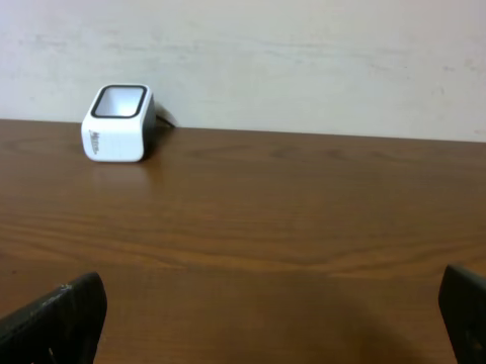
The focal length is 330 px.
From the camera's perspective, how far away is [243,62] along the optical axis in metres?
0.551

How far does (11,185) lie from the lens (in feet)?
1.484

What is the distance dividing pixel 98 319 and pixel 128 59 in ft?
1.831

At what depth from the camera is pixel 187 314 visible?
27.8 centimetres

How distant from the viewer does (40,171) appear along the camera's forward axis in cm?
48.3

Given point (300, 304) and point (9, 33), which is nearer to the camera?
point (300, 304)

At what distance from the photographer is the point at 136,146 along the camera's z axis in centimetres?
48.6

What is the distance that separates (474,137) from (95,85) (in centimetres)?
69.1

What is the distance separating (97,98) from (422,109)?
0.538 meters

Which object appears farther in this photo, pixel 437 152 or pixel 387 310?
pixel 437 152

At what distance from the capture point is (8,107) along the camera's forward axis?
641mm

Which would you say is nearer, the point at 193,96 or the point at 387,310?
the point at 387,310

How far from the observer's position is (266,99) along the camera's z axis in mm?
578

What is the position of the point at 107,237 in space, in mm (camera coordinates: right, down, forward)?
(-143, 60, 361)

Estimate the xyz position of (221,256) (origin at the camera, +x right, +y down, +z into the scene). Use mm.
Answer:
(-21, 75, 335)

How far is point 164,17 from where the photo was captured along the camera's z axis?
0.531 m

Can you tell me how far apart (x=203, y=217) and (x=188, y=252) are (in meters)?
0.058

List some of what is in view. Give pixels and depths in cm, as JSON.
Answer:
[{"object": "plain pale wall", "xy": [350, 61], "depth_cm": 52.8}]
